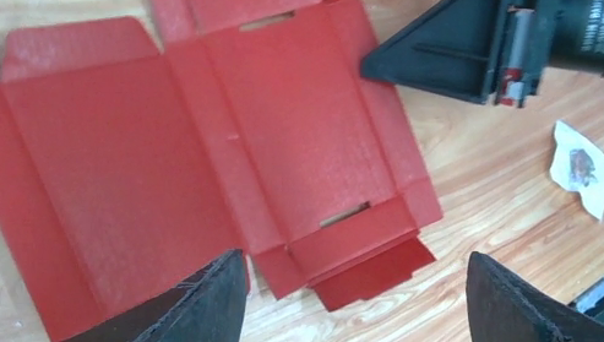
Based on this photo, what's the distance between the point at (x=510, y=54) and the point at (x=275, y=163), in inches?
Roughly 5.6 in.

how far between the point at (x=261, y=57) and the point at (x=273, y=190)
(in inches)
Roughly 3.1 in.

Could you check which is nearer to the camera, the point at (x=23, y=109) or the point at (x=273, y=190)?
The point at (x=23, y=109).

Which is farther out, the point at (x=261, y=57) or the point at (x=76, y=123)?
The point at (x=261, y=57).

